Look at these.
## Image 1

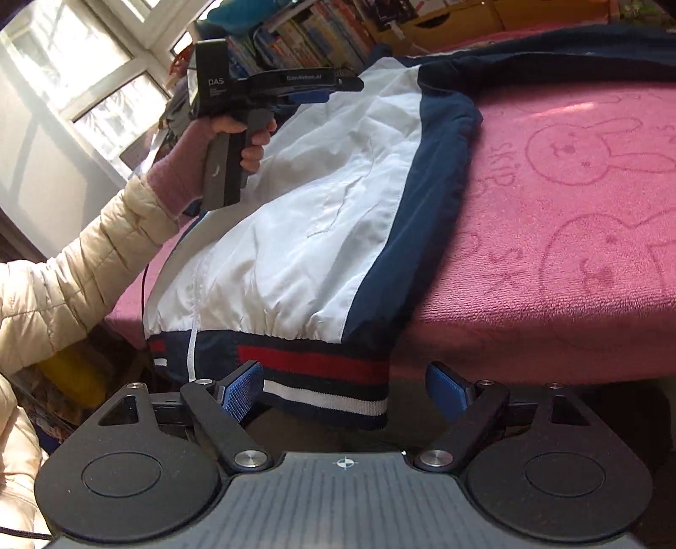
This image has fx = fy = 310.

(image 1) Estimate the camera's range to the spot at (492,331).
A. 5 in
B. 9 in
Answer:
A.
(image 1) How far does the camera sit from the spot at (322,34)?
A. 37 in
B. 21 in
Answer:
B.
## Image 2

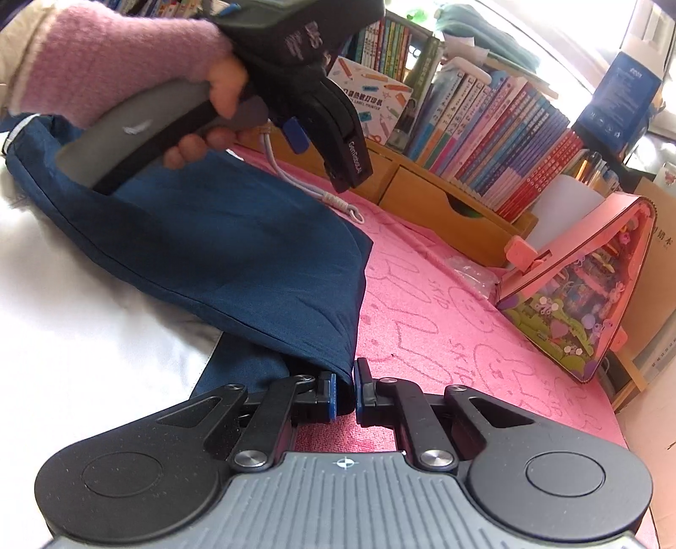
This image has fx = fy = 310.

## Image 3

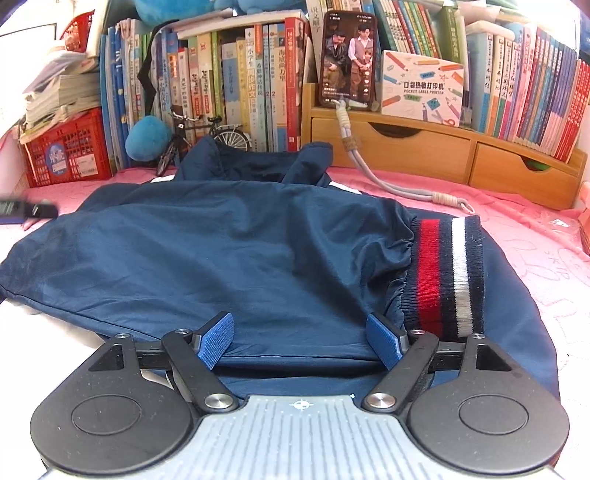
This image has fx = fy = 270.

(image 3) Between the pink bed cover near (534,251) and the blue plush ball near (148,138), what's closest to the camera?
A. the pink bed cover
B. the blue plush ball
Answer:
A.
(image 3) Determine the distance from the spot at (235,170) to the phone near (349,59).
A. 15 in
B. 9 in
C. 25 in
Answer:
B.
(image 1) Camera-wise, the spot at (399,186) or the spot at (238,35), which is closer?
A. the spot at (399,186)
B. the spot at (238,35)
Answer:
A.
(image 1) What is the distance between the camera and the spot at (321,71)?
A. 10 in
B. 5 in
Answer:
A.
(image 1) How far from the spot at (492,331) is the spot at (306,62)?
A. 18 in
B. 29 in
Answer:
B.
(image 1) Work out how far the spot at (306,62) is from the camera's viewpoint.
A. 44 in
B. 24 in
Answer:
B.
